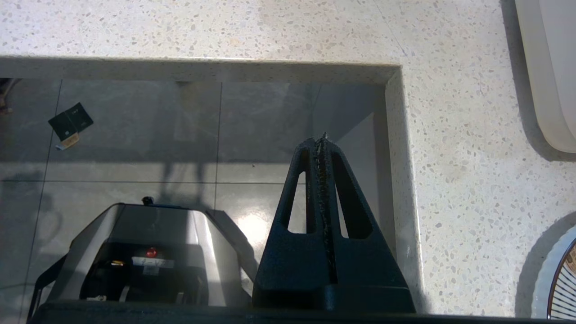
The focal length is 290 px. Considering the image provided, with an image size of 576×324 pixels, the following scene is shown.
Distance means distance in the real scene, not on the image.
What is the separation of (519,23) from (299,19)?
177 millimetres

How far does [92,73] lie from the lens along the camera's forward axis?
9.67 inches

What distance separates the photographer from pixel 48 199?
1.01 metres

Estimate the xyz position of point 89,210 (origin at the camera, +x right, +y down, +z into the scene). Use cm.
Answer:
(-69.4, 16.8, 100.2)

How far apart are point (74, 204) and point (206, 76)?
104.0 cm

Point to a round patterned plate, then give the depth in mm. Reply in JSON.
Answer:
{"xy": [560, 278], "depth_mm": 201}

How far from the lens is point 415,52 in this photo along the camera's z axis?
0.24 metres

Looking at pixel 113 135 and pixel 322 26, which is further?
pixel 113 135

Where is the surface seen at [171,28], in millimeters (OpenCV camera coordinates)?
(-96, -108, 234)

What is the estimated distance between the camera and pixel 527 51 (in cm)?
22.4

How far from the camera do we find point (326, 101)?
2.376 feet

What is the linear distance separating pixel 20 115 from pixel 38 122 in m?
0.07

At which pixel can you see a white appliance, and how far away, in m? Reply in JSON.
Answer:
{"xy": [546, 67], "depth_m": 0.206}

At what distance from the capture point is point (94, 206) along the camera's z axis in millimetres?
1005

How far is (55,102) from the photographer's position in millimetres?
1081

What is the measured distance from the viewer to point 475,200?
220 mm

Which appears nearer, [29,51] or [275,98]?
[29,51]

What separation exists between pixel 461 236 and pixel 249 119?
0.95 meters
